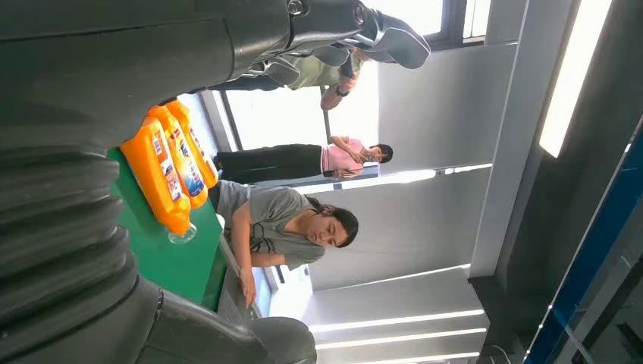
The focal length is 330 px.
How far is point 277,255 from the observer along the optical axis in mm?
1458

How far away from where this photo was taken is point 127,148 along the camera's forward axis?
580 mm

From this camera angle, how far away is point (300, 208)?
1.421 m
